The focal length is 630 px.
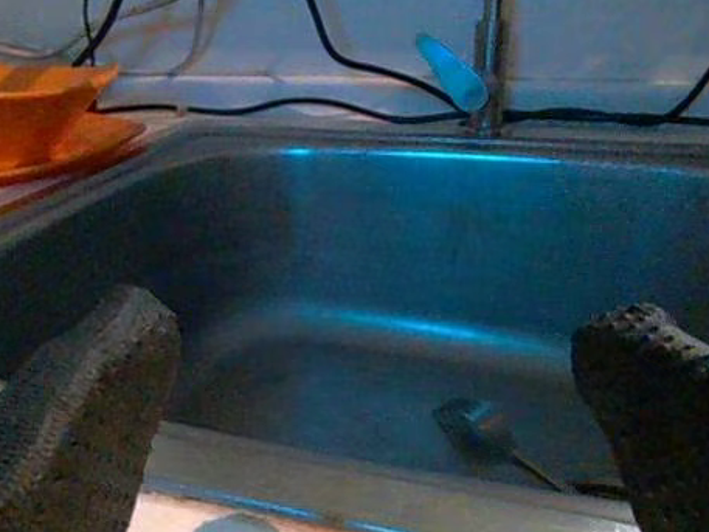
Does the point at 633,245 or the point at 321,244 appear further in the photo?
the point at 321,244

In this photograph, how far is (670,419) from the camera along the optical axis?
80mm

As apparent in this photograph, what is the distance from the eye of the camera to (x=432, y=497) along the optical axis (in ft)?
0.489

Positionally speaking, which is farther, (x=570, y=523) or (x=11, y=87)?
(x=11, y=87)

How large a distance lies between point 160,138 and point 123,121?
0.033 m

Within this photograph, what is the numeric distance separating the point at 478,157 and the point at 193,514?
0.362 m

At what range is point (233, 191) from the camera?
1.593 feet

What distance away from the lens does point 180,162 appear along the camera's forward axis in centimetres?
46.4

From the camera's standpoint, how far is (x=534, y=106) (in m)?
0.517

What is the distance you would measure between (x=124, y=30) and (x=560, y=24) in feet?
1.276

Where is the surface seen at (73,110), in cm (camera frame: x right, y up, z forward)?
(-19.4, 10.7, 42.5)

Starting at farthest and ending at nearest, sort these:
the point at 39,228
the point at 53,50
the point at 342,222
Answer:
the point at 53,50
the point at 342,222
the point at 39,228

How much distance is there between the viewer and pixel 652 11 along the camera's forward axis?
467 millimetres

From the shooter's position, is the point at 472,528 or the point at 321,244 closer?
the point at 472,528

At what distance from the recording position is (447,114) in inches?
20.65

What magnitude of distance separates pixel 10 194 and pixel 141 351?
1.213 ft

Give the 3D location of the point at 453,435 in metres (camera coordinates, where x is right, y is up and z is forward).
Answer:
(0.066, -0.114, 0.417)

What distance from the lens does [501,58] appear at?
479 millimetres

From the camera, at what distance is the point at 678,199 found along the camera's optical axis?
411 mm

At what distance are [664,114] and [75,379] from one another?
0.516 m

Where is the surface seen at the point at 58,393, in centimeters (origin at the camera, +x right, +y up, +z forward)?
(-3.3, -1.4, 6.8)

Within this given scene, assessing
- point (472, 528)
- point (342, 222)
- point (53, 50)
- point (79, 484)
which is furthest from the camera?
point (53, 50)
